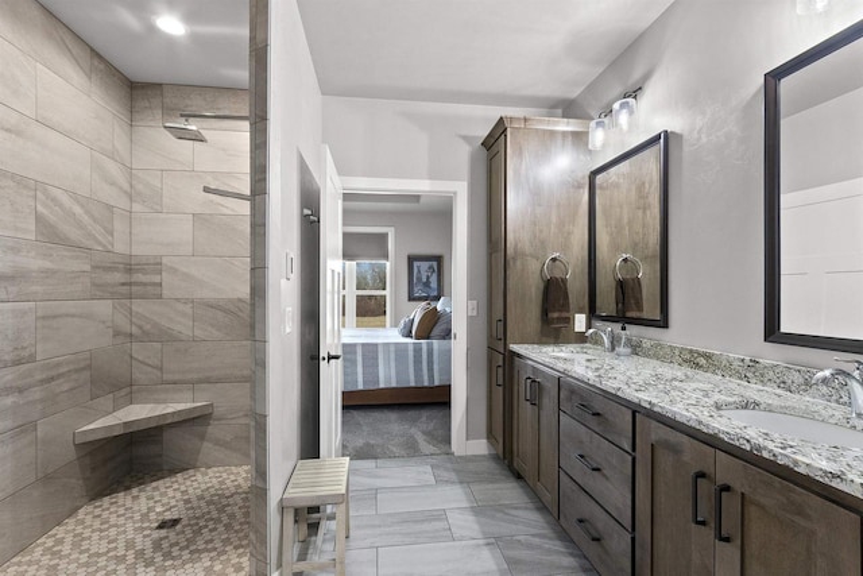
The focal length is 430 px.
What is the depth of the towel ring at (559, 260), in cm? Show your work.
Edge pixels: (541, 270), (570, 271)
Real span ≈ 19.2 cm
Span in the image = √((570 - 541)² + (271 - 270)²) = 29 px
Distance from the camera = focal length · real span / span in the image = 430 · 19.2 / 29 = 284.7 cm
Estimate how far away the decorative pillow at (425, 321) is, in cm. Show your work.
Edge pixels: (434, 306), (418, 340)
Real span ≈ 39.6 cm
Span in the image = √((434 - 418)² + (340 - 306)²) = 38 px
Distance from the camera = focal length · real span / span in the image = 430 · 39.6 / 38 = 448.1 cm
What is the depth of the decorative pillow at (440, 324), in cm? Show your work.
Edge pixels: (440, 311), (440, 340)
Real span ≈ 30.0 cm
Span in the image = 340 - 311 = 29 px
Distance from the camera = focal length · real span / span in the image = 430 · 30.0 / 29 = 444.8 cm
